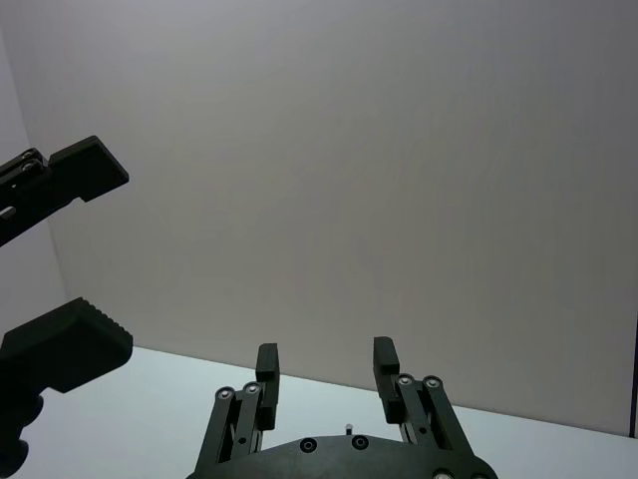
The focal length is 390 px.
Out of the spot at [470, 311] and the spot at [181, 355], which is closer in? In this photo, of the spot at [470, 311] and the spot at [181, 355], the one closer to the camera is the spot at [470, 311].
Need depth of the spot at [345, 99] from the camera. In this image, the depth of the spot at [345, 99] is roughly 0.478 meters.
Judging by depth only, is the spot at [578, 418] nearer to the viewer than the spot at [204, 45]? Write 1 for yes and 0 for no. 1
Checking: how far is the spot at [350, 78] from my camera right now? From the lens, the spot at [350, 78] is about 0.468 meters away.
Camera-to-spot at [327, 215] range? Seen from the camera, the spot at [327, 215] lies at a depth of 0.524 meters.
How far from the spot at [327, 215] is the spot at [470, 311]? In the real scene, the spot at [470, 311] and the spot at [327, 215] are separated by 0.214 meters, point to point.
